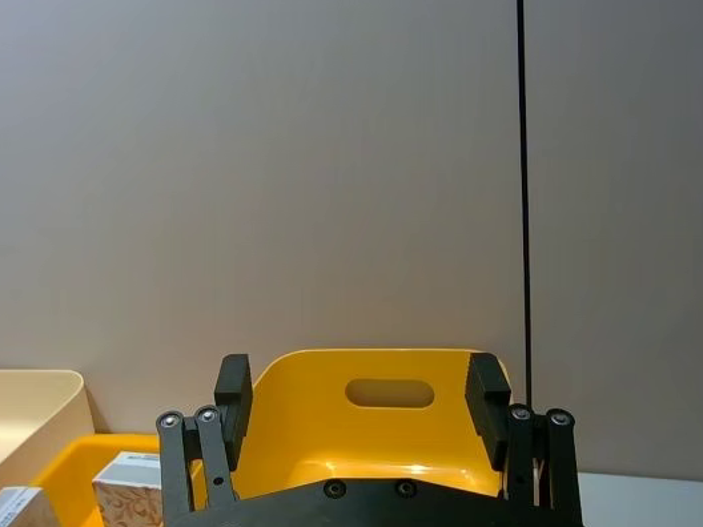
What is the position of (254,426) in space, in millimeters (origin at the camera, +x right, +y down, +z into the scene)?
(-79, 134, 426)

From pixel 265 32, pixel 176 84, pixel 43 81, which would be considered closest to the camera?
pixel 265 32

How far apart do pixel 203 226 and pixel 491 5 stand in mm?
289

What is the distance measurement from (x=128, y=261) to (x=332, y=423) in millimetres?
251

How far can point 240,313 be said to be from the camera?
49.0cm

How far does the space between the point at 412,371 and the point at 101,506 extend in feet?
0.866

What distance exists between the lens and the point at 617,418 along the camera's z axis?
1.434 feet

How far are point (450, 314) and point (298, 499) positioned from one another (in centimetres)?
33.8

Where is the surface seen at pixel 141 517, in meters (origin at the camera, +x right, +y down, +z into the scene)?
(-0.148, 0.180, 0.360)

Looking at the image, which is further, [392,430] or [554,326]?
[392,430]

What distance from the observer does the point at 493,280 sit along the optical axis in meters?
0.420

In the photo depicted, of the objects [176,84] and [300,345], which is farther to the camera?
[300,345]

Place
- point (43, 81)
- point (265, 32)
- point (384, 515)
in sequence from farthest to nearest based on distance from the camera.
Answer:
point (43, 81), point (265, 32), point (384, 515)

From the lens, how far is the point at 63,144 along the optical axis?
1.534ft

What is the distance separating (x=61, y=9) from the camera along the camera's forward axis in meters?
0.421

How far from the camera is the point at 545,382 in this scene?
44.1cm

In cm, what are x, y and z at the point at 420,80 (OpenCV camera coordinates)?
(4.9, -13.1, 37.8)

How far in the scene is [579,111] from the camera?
0.361 meters

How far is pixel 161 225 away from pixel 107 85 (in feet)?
0.419

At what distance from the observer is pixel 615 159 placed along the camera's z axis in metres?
0.366

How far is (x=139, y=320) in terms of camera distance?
523 mm

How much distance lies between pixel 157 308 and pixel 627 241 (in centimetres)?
41.6

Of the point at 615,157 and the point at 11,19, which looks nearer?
the point at 615,157
